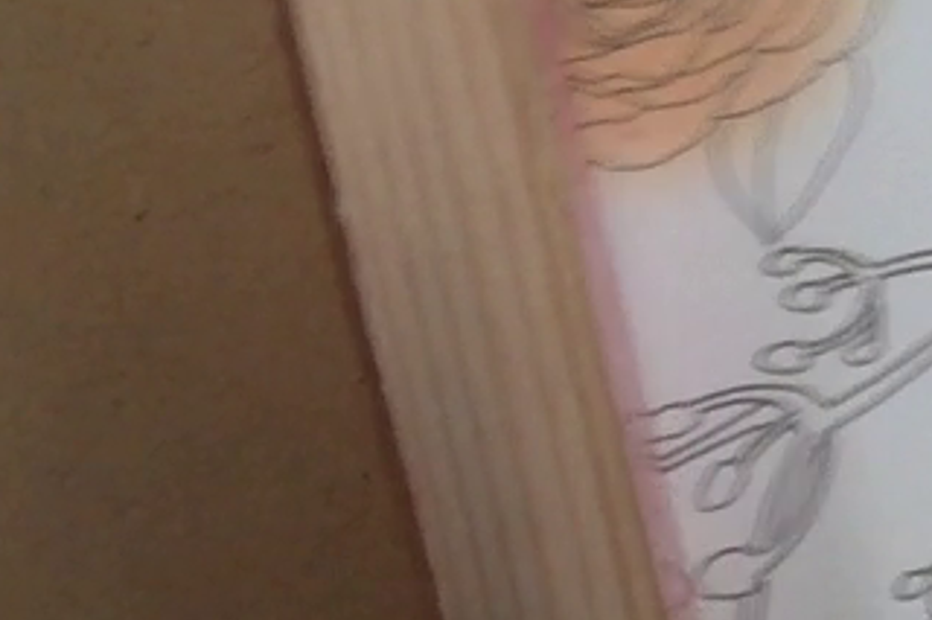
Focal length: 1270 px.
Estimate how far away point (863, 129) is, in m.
0.10
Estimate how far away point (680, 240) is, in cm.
10.4
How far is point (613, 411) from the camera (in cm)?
9.9
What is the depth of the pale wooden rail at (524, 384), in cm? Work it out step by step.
Real size ≈ 1.8 cm
Edge pixels: (392, 416), (605, 366)
Apparent size = √((605 - 392)² + (416 - 366)²) = 219 px
Depth = focal length · real size / apparent size = 1270 · 1.8 / 219 = 10.4 cm
